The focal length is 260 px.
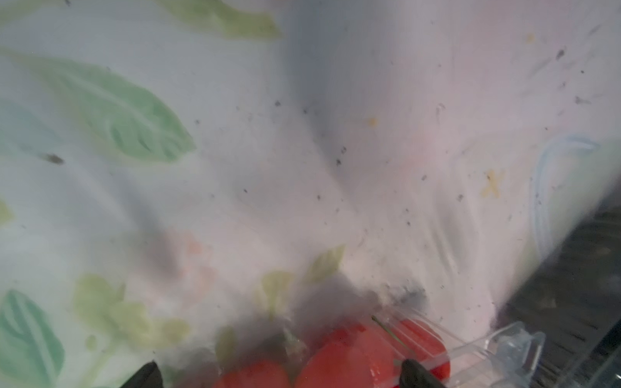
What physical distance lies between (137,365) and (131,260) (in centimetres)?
5.5

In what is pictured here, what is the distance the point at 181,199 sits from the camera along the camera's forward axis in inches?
4.32

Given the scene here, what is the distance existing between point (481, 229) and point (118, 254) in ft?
0.761

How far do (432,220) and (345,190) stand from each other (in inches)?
2.83

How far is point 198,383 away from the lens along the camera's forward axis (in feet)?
0.432

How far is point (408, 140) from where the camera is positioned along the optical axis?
0.158m

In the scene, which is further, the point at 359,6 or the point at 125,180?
the point at 359,6

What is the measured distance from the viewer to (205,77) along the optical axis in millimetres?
105

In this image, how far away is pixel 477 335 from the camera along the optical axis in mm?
241

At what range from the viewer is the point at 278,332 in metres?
0.147

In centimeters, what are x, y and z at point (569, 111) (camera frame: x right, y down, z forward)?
(18.1, -5.4, 21.4)

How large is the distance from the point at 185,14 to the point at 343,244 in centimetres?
12.6

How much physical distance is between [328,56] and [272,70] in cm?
2.8

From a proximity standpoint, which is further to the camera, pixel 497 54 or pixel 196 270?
pixel 497 54

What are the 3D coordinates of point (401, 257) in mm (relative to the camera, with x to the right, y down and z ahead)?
(58, 40, 177)

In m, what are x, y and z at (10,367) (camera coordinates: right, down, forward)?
(-0.130, 0.070, 0.091)

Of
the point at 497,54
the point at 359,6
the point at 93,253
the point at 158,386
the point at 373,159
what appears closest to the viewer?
the point at 158,386

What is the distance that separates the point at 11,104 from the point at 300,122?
0.108 meters

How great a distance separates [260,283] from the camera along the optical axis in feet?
0.444

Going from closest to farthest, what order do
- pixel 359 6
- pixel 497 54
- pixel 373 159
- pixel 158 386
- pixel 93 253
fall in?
pixel 158 386
pixel 93 253
pixel 359 6
pixel 373 159
pixel 497 54

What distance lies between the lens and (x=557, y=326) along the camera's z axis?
231mm

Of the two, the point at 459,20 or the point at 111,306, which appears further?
the point at 459,20

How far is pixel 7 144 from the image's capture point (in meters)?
0.081
